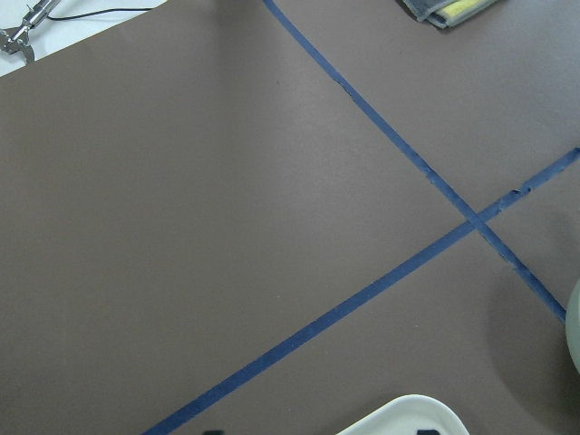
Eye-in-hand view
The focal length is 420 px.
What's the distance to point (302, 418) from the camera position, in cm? 29.4 cm
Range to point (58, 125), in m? 0.415 m
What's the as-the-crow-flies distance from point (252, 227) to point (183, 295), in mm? 79 mm
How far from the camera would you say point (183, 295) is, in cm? 33.5 cm
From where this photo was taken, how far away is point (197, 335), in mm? 321 mm
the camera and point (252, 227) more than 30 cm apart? yes
